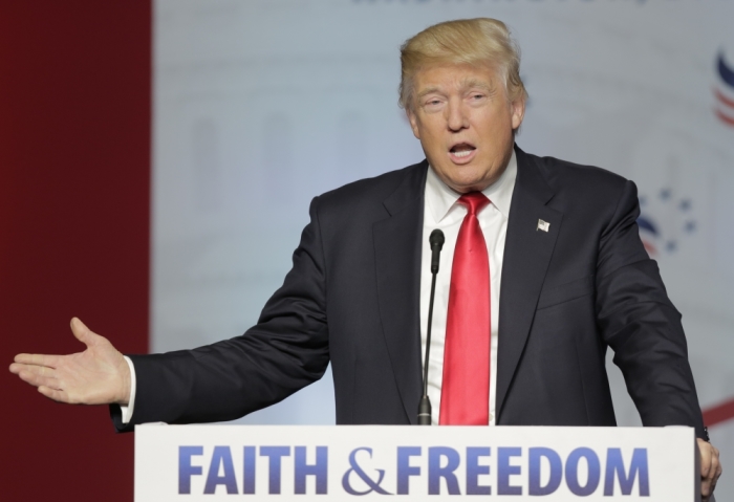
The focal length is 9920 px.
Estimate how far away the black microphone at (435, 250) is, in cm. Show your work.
Opposite edges: (437, 228), (424, 425)
Physical size across the line of sight ≈ 27.9 cm
Apparent size = √((437 − 424)² + (425 − 228)²) = 197 px
Depth = focal length × physical size ÷ apparent size = 9920 × 27.9 ÷ 197 = 1404.9 cm
